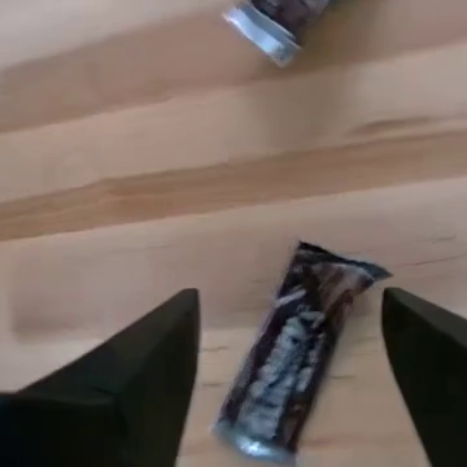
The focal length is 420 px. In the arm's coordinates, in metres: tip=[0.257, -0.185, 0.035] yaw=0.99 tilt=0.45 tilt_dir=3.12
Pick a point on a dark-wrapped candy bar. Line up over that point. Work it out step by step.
Dark-wrapped candy bar: pixel (296, 353)
Spot straight below the gripper: (315, 288)
Offset right in the picture ≈ -0.007 m
Offset up in the picture ≈ -0.022 m
Picture right, in the arm's axes = (cos(yaw), sin(yaw)) = (cos(0.99), sin(0.99)) = (0.549, 0.836)
Picture up, in the arm's axes = (-sin(yaw), cos(yaw)) = (-0.836, 0.549)
Move = offset right · picture right + offset up · picture up = -0.007 · (0.549, 0.836) + (-0.022) · (-0.836, 0.549) = (0.015, -0.018) m
Target = tip + move = (0.257, -0.185) + (0.015, -0.018) = (0.272, -0.203) m
Length of the move = √(0.015² + (-0.018)²) = 0.023 m
Lined up to begin with (within 0.02 m)? 0.023 ≥ 0.02, so no
